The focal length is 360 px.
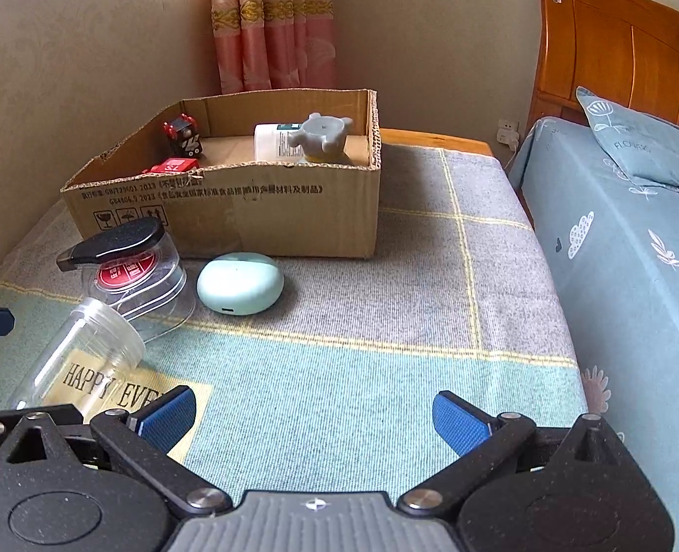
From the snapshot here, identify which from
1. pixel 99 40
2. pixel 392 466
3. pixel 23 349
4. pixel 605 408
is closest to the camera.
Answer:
pixel 392 466

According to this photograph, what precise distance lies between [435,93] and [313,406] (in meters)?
1.384

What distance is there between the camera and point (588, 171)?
28.71 inches

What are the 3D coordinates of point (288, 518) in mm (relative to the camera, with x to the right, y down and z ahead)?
(-8, 38, 49)

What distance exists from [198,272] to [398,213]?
0.181 m

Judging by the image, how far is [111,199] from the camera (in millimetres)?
241

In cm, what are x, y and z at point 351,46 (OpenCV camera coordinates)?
(5.9, -86.9, 119.9)

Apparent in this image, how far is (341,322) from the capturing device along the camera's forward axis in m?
0.237

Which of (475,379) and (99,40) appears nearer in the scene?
(475,379)

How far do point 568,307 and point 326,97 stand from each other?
701mm

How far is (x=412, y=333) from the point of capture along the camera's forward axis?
230 millimetres

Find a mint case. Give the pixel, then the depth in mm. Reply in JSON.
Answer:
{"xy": [240, 284], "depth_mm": 232}

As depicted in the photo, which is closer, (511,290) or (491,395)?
(491,395)

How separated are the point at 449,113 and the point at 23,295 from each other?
56.80 inches

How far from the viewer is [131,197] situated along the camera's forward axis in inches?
9.47

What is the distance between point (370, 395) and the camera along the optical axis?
19.7 centimetres

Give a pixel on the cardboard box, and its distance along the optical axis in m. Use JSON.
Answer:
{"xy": [254, 209], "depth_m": 0.250}

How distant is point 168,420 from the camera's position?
10.1cm

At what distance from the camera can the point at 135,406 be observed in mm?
185
